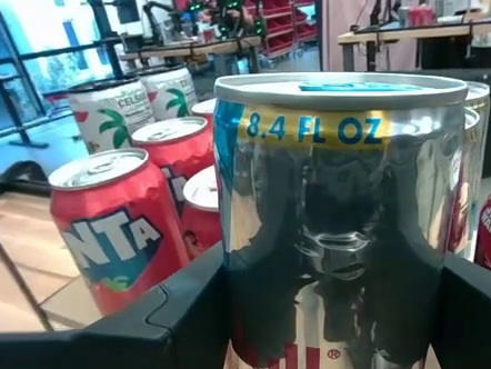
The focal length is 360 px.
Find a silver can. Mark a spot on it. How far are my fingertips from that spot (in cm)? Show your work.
Where the fingertips would meet: pixel (334, 258), depth ≈ 10.9 cm
Silver can: pixel (338, 157), depth ≈ 6.1 cm
Ahead = object depth - fingertip depth = 6.1 - 10.9 = -4.8 cm
Right of the fingertips ≈ -0.4 cm
Down from the fingertips ≈ -2.5 cm
Distance = √(ahead² + right² + down²) = √((-4.8)² + (-0.4)² + (-2.5)²) = 5.4 cm
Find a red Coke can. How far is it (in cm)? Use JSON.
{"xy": [199, 218], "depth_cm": 15.2}
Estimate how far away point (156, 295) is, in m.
0.070
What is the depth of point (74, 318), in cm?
27.6
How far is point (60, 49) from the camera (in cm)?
395.3
